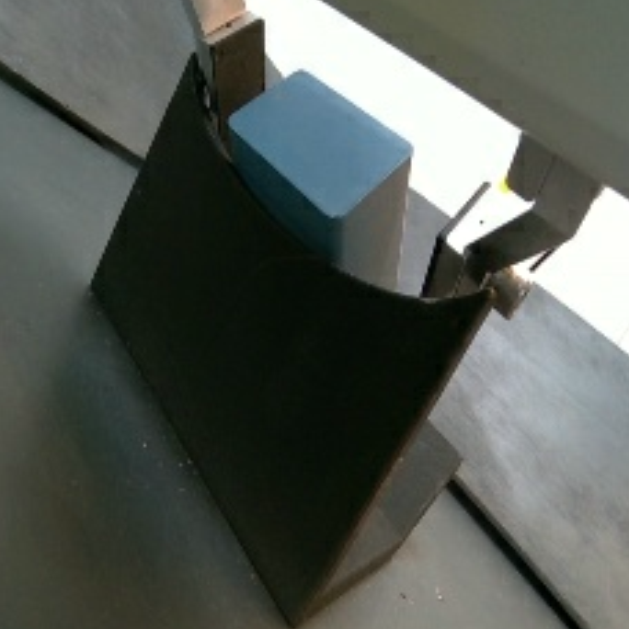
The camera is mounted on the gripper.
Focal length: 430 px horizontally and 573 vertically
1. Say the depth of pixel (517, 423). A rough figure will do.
Pixel (517, 423) sits about 33 centimeters away.
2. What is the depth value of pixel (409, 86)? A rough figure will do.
Looks like 63 centimeters.
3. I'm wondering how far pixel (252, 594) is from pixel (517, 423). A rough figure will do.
Just about 28 centimeters.
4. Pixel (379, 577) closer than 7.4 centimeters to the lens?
No
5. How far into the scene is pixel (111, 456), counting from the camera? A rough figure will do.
Around 10 centimeters.
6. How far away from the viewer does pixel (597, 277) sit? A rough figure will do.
Roughly 48 centimeters.
